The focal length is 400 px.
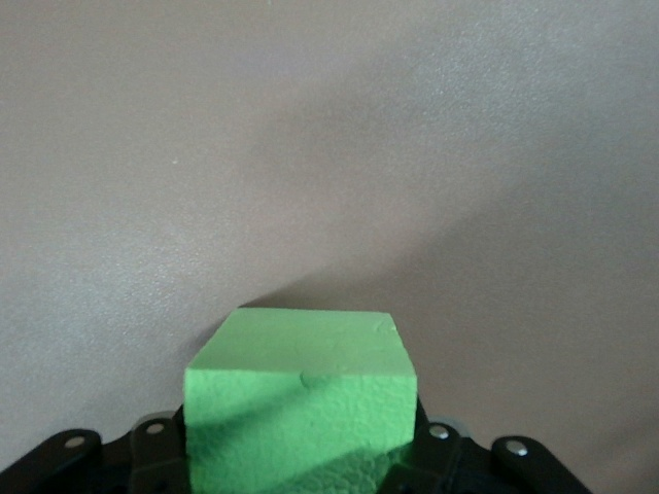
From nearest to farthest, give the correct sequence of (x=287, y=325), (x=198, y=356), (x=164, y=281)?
(x=198, y=356) → (x=287, y=325) → (x=164, y=281)

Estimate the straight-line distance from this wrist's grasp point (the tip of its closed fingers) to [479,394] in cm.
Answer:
7.2

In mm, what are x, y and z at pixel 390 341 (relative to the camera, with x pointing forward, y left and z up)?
(125, -18, -28)

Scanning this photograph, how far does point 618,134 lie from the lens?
155 millimetres

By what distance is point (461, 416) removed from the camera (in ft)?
0.55

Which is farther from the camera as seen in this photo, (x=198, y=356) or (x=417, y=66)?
(x=417, y=66)

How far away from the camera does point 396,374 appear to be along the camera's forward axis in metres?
0.10

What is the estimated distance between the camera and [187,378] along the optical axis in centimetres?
10.1

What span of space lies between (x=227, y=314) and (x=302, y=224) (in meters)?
0.05

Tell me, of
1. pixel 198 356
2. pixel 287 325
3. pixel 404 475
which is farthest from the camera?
pixel 287 325

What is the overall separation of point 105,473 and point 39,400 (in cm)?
8.2

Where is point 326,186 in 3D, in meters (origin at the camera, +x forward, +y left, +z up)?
(0.153, 0.002, 0.025)

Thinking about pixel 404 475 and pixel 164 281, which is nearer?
pixel 404 475

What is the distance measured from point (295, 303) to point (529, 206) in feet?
0.33

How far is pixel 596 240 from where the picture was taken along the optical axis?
160 mm

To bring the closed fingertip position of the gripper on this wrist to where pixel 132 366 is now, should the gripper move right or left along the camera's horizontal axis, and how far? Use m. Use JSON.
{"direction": "left", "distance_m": 0.070}

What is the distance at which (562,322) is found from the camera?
0.16m

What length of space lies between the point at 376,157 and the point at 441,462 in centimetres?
10.4

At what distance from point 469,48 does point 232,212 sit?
109 millimetres

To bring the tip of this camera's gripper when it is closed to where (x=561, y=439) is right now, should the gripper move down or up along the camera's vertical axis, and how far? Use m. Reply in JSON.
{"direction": "down", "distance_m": 0.019}

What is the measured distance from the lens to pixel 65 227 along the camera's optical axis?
15.1cm

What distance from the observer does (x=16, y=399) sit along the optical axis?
0.16 metres

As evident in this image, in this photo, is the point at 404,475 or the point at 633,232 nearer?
the point at 404,475

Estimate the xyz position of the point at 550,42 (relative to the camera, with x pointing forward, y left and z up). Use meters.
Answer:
(0.150, -0.083, 0.079)

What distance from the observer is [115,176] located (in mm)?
150

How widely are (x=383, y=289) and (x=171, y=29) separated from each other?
12.6cm

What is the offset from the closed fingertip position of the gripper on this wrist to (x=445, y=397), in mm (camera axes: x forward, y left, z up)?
(1, -57, 1)
